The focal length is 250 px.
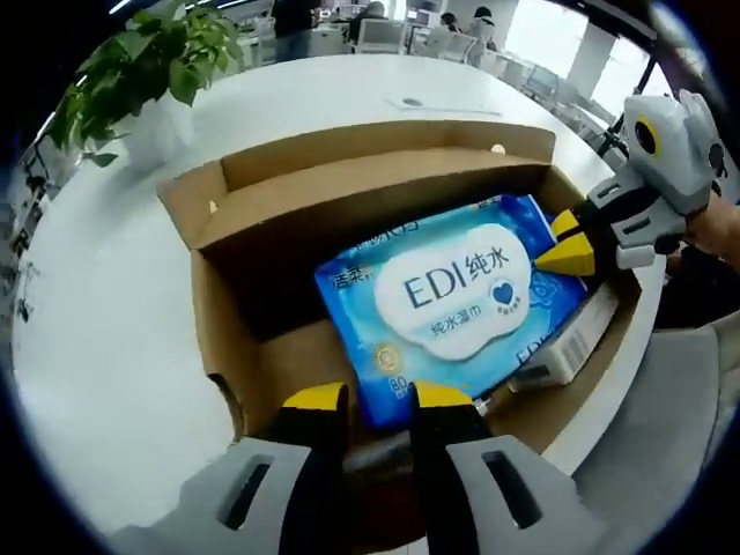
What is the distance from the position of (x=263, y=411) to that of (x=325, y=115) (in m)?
0.405

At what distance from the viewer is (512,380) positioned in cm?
15.5

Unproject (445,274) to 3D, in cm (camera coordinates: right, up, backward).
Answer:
(4.0, 0.1, -14.3)

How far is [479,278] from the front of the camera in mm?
143

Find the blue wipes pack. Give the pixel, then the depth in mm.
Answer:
(457, 295), 139 mm

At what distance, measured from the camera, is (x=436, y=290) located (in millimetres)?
140

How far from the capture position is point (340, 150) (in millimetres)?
241

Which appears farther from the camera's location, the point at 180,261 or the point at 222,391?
the point at 180,261

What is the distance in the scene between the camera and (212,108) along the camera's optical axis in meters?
0.364

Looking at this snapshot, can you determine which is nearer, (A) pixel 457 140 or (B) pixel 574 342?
(B) pixel 574 342

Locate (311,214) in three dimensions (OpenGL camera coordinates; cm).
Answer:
(-3.4, 3.1, -11.8)

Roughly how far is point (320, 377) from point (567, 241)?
7.78 inches

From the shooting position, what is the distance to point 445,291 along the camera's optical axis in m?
0.140

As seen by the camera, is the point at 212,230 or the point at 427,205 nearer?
the point at 212,230

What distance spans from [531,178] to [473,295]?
5.37 inches

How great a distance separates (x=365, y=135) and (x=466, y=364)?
0.248 meters

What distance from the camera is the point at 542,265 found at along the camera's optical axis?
14.7 centimetres

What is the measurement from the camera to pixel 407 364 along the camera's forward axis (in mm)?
127
